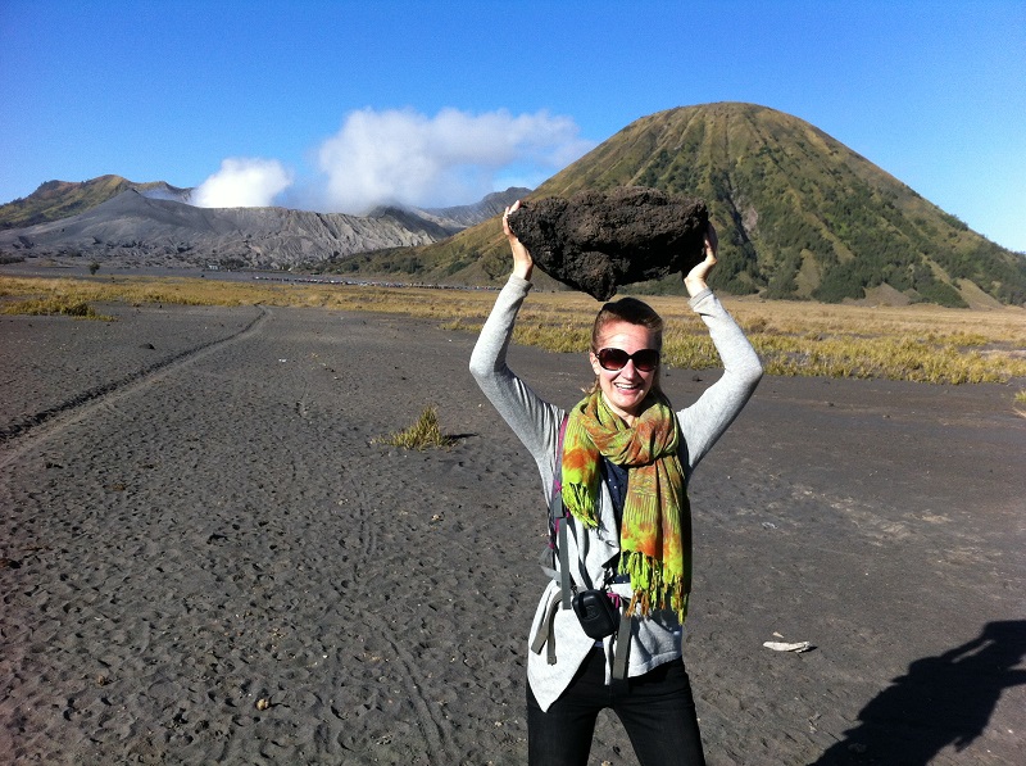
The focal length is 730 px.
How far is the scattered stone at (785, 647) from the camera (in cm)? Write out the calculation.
Edges: (763, 647), (815, 647)
True span: about 31.8 cm
Span in the image = 815 - 763 = 52 px
Distance = focal length * true span / span in the image = 730 * 31.8 / 52 = 446.4 cm
